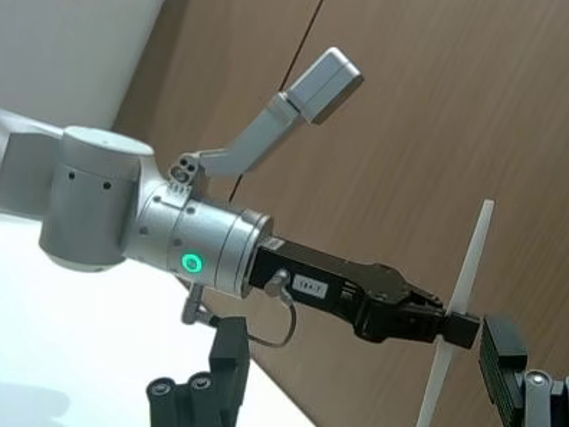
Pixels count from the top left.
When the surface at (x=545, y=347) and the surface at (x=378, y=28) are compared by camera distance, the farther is the surface at (x=378, y=28).
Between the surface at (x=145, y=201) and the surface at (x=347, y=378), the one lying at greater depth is the surface at (x=347, y=378).
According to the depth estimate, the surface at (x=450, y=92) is 0.572 m from the camera.
